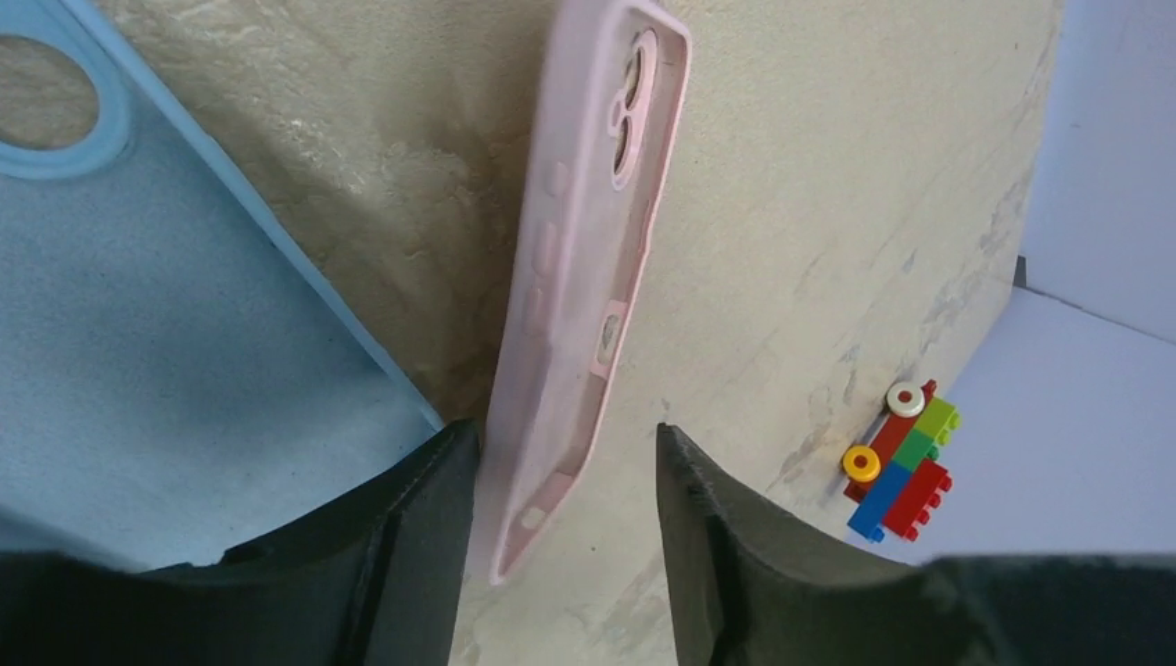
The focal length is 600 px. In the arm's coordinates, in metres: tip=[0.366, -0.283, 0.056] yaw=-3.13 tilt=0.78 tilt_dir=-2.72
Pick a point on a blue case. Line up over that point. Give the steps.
Blue case: at (210, 403)
Spot straight below the gripper: (470, 361)
Offset right in the image ≈ -0.064 m
Offset up in the image ≈ 0.019 m (measured parallel to the ground, though from here the point appears below the landing spot)
Image right, in the arm's axes = (cos(yaw), sin(yaw)) = (cos(-3.13), sin(-3.13)) = (-1.000, -0.012)
Image up, in the arm's axes = (-sin(yaw), cos(yaw)) = (0.012, -1.000)
Move = offset right × image right + offset up × image up = -0.064 × (-1.000, -0.012) + 0.019 × (0.012, -1.000) = (0.064, -0.018) m
New position = tip + move = (0.366, -0.283) + (0.064, -0.018) = (0.430, -0.301) m
Distance to move = √(0.064² + (-0.018)²) = 0.066 m
Lined up before moving (within 0.02 m)? 0.066 ≥ 0.02, so no
